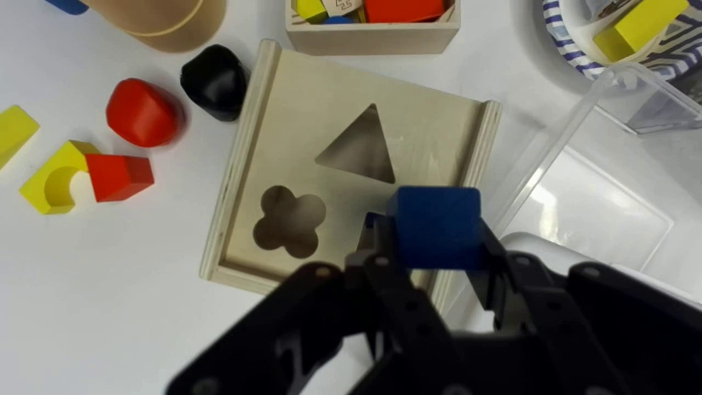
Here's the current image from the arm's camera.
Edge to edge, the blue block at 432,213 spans 32 millimeters.
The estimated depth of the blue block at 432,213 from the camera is 145 millimeters.
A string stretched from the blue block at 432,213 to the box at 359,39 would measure 222 millimeters.
